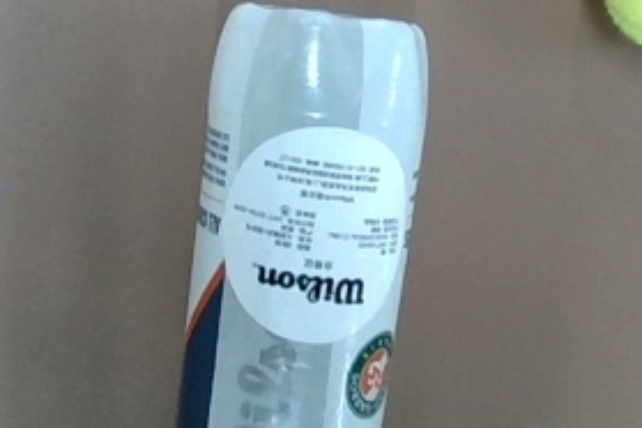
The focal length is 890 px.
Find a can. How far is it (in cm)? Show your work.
Pixel: (318, 95)
Edge pixels: (186, 318), (394, 339)
Size in the image = √((394 − 186)² + (339 − 318)²) = 209 px
Real size ≈ 7.1 cm
Distance = focal length × real size ÷ size in the image = 890 × 7.1 ÷ 209 = 30.2 cm
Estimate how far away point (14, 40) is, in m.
0.316
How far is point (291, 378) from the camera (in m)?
0.287
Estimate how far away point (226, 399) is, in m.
0.291
